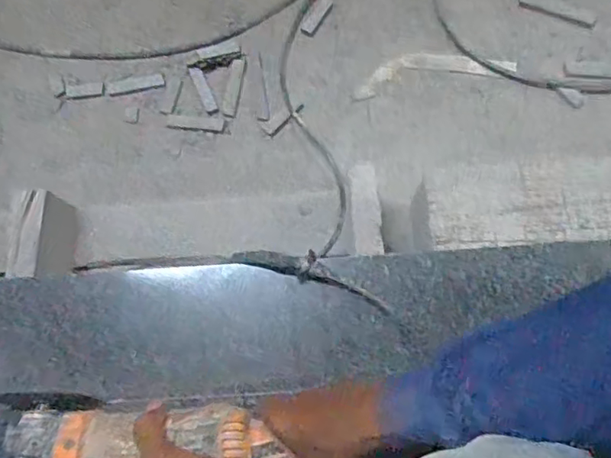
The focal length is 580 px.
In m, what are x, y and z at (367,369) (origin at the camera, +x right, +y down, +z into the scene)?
(0.064, 0.145, 0.597)

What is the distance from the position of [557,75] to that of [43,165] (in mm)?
734

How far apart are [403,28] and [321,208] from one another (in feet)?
0.99

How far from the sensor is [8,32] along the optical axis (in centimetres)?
86.0

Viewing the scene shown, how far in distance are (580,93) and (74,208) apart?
0.72 m

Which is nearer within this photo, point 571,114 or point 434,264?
point 434,264

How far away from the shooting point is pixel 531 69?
32.34 inches

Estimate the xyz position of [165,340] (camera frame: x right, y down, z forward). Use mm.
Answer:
(-148, 117, 611)

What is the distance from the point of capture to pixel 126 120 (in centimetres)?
83.1

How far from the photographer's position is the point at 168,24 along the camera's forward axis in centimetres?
88.5

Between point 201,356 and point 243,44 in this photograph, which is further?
point 243,44

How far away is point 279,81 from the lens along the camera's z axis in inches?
32.94

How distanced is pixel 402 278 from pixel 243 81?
0.40 meters

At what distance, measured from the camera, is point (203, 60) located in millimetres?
848

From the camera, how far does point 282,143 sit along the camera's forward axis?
0.82 m

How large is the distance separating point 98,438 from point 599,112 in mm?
746

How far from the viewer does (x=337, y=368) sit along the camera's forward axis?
59.9 centimetres

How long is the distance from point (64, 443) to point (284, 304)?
0.796 ft

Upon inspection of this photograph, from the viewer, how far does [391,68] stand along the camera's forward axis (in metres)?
0.84

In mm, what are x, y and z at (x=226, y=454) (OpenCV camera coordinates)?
(-68, 195, 500)

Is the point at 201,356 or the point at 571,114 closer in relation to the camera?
the point at 201,356
